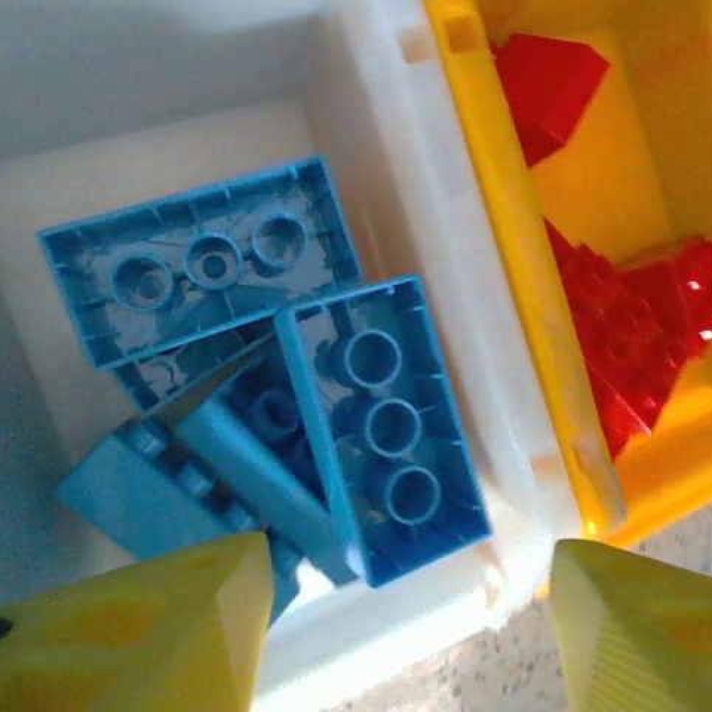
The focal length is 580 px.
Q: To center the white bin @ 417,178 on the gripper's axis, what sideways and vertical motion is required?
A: right 0.1 cm / up 5.1 cm
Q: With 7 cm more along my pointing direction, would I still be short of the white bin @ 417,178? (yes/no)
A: no
